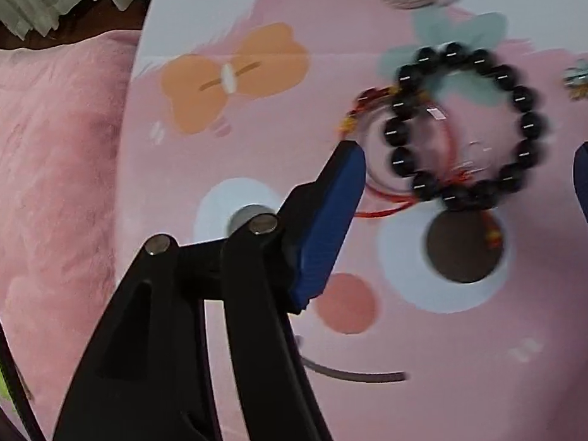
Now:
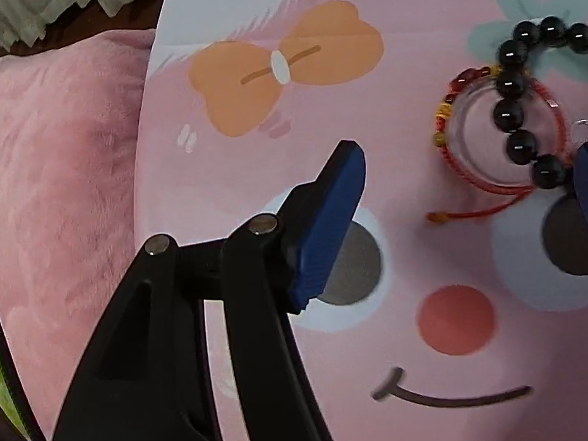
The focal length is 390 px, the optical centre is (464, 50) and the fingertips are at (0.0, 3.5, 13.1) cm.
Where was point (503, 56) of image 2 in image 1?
[400, 79]
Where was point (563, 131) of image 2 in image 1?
[453, 149]
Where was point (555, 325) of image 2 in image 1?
[431, 322]
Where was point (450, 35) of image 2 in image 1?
[366, 57]
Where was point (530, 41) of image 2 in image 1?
[427, 66]
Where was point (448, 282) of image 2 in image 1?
[341, 270]
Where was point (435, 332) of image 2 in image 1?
[328, 311]
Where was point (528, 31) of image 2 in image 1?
[429, 56]
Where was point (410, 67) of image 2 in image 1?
[328, 84]
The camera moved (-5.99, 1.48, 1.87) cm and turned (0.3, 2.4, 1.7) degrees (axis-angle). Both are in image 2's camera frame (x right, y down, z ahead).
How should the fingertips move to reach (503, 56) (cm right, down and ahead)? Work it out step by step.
Same point in image 1: (400, 79)
Lens distortion: small
Without the rotation = (400, 79) rotated by (-0.3, -2.4, -1.7) degrees = (384, 83)
Parallax in x = 384 − 503 = -119 px
Pixels from centre = 384 − 464 = -80 px
Depth = (focal length × move right − pixels from centre × move ahead) ÷ parallax = (390 × (-5.99) − (-80) × 1.87) ÷ (-119) = (-2336.1 − (-149.6)) ÷ (-119) = -2186.5 ÷ (-119) = 18.4 cm
Right of the camera = (x − centre x) × depth ÷ focal length = (503 − 464) × 18.4 ÷ 390 = 1.8 cm
Down from the camera = (y − centre y) × depth ÷ focal length = (56 − 50) × 18.4 ÷ 390 = 0.3 cm
Offset = (right, down, depth) − fingertips = (1.8, 0.3, 18.4) − (0.0, 3.5, 13.1) = (1.8, -3.2, 5.3) cm
If I closed now, would that point be between the fingertips? no
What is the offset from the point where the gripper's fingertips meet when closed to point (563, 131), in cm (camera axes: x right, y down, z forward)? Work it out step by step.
Same point in image 1: (453, 149)
Lens distortion: small
Without the rotation = (453, 149) rotated by (-0.3, -2.4, -1.7) degrees = (440, 152)
Parallax in x = 440 − 563 = -123 px
Pixels from centre = 440 − 464 = -24 px
Depth = (focal length × move right − pixels from centre × move ahead) ÷ parallax = (390 × (-5.99) − (-24) × 1.87) ÷ (-123) = (-2336.1 − (-44.88)) ÷ (-123) = -2291.22 ÷ (-123) = 18.6 cm
Right of the camera ≈ 4.9 cm
Down from the camera ≈ 4.0 cm
Offset = (right, down, depth) − fingertips = (4.9, 4.0, 18.6) − (0.0, 3.5, 13.1) = (4.9, 0.5, 5.5) cm
If I closed now, would that point be between the fingertips? no
